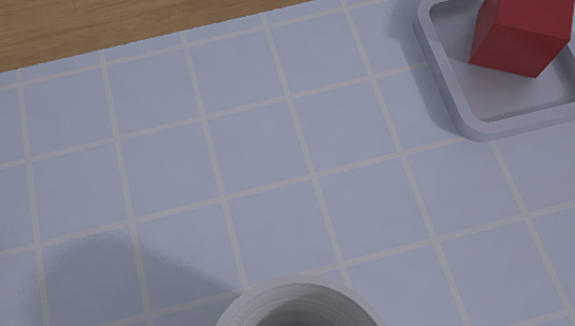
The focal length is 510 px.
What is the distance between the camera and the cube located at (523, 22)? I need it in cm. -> 28.3 cm.
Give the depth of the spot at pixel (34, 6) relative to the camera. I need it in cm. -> 113.1 cm.
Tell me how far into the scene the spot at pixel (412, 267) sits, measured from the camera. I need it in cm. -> 27.4 cm.
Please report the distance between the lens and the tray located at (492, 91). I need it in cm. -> 31.3 cm.
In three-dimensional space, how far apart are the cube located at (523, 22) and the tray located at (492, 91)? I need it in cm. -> 4.4 cm.
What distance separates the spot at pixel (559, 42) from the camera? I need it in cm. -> 28.5 cm.
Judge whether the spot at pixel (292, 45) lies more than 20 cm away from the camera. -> Yes.
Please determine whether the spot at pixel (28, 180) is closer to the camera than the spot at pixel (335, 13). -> Yes.
